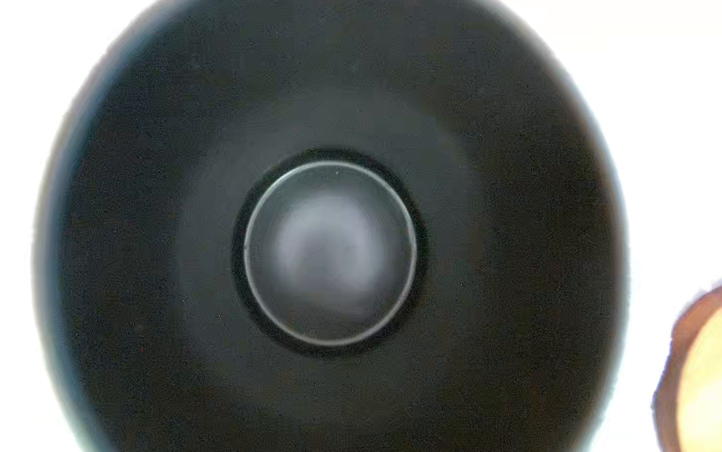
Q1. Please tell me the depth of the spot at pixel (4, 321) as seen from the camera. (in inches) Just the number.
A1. 5.1

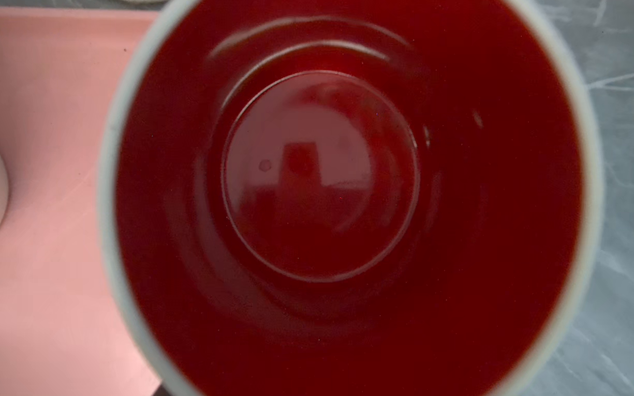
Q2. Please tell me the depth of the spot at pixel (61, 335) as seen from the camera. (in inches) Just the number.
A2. 5.5

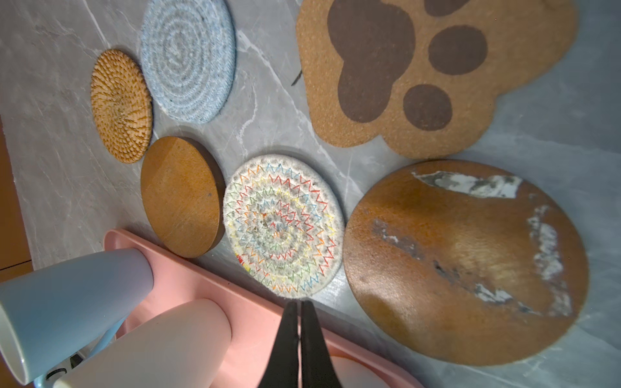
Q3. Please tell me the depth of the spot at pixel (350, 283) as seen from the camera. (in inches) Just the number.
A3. 5.8

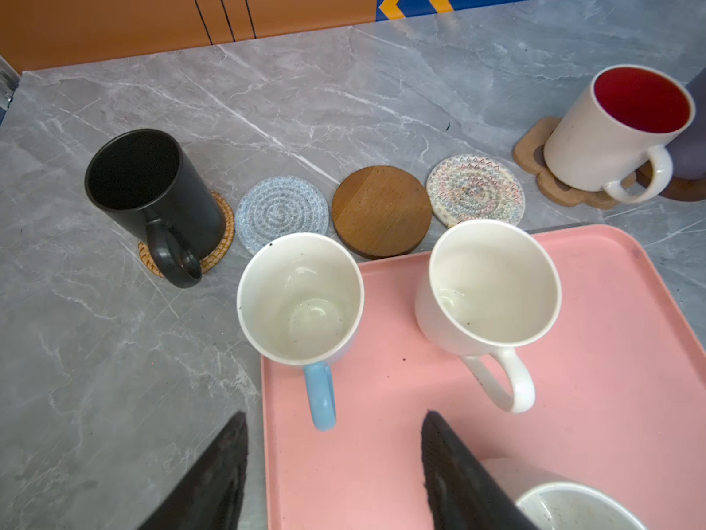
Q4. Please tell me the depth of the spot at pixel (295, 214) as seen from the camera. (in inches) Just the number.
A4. 12.9

